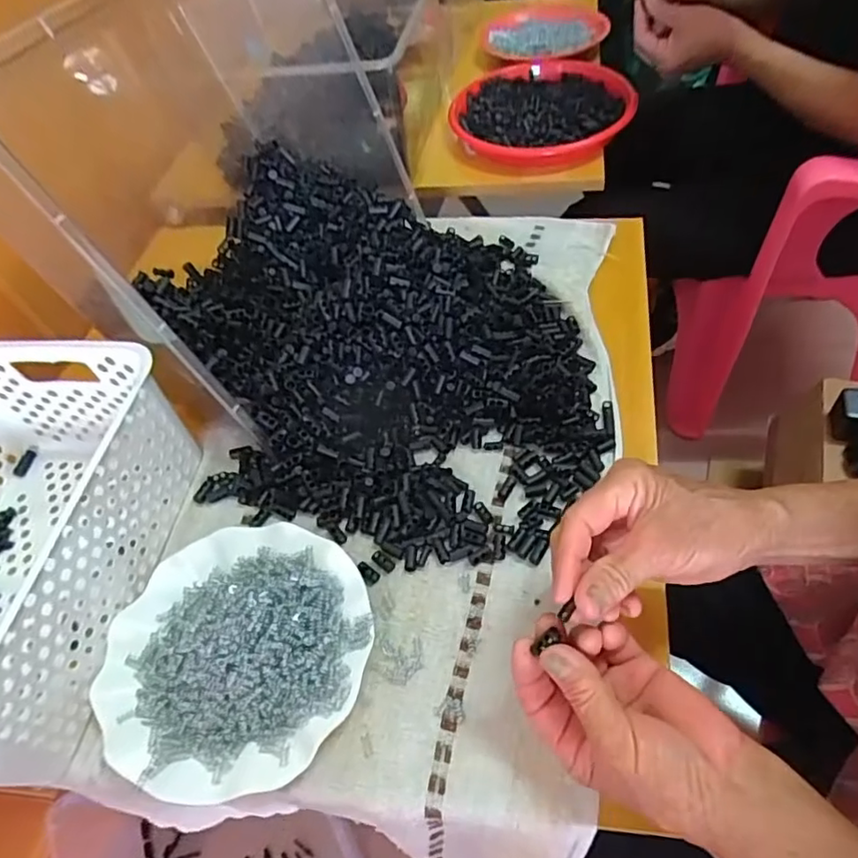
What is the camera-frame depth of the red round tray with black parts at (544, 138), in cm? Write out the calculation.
Edges: (448, 119), (637, 106)
Actual size parallel to the image plane ≈ 25.0 cm
Apparent size = sqrt((637 - 448)^2 + (119 - 106)^2) = 189 px
Focal length ≈ 580 px
Depth = focal length * actual size / apparent size = 580 * 25.0 / 189 = 76.7 cm
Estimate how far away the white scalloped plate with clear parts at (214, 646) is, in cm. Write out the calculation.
Edges: (227, 526), (227, 803)
Actual size parallel to the image plane ≈ 18.8 cm
Apparent size = 803 - 526 = 277 px
Depth = focal length * actual size / apparent size = 580 * 18.8 / 277 = 39.4 cm
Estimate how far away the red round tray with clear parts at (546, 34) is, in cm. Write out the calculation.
Edges: (484, 38), (609, 29)
Actual size parallel to the image plane ≈ 20.6 cm
Apparent size = sqrt((609 - 484)^2 + (38 - 29)^2) = 125 px
Depth = focal length * actual size / apparent size = 580 * 20.6 / 125 = 95.6 cm
